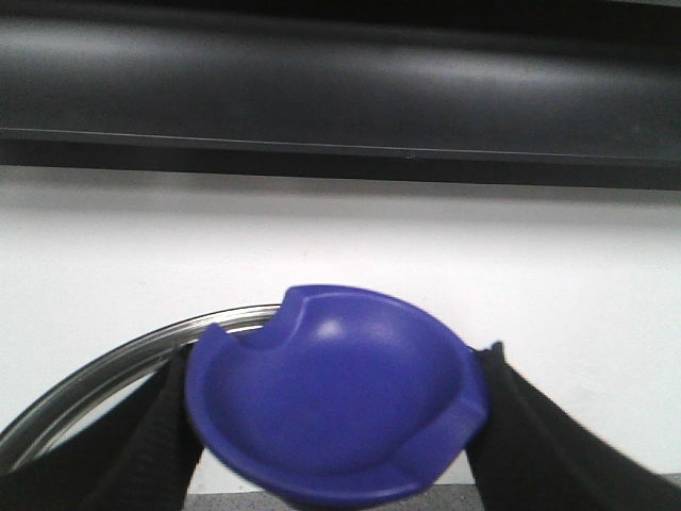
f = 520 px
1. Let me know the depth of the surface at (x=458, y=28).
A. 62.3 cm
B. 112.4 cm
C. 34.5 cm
C. 34.5 cm
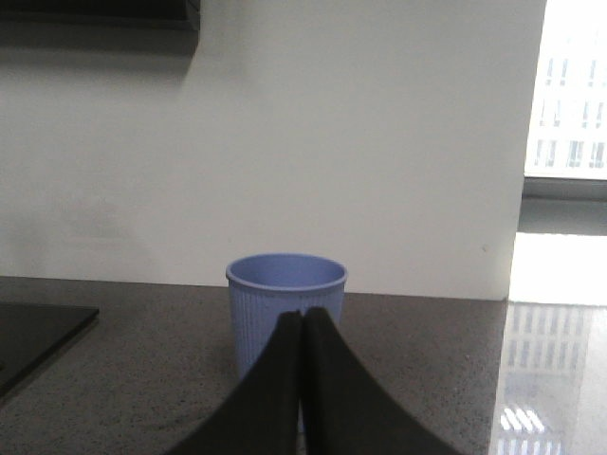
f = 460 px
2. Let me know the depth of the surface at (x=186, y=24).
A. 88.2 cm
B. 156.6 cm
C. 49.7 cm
C. 49.7 cm
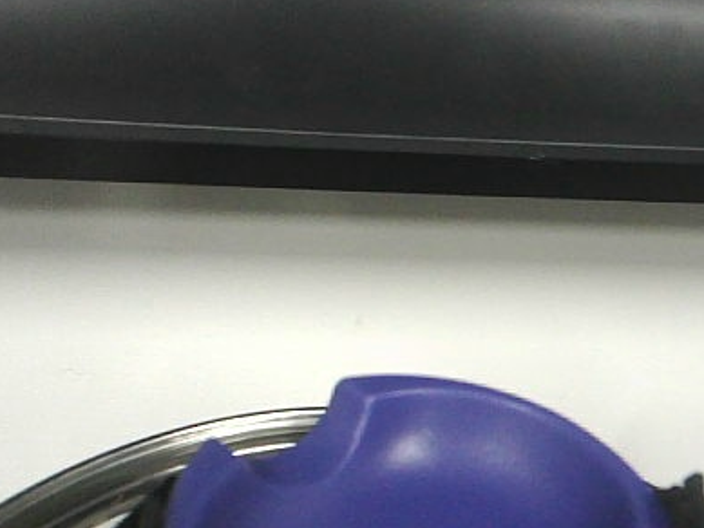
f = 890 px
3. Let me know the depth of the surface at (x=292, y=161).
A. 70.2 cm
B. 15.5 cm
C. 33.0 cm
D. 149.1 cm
C. 33.0 cm
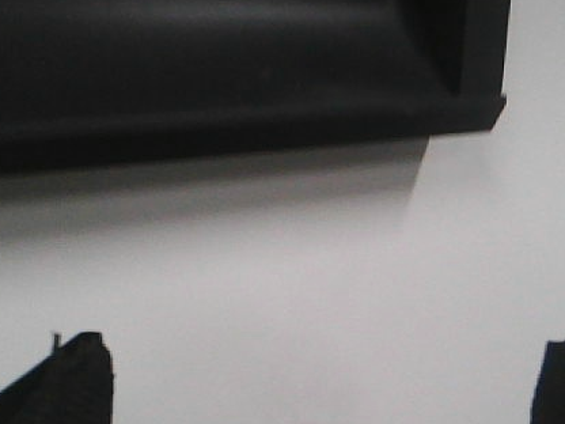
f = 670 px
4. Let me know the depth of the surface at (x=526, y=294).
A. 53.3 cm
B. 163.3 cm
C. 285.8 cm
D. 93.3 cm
A. 53.3 cm
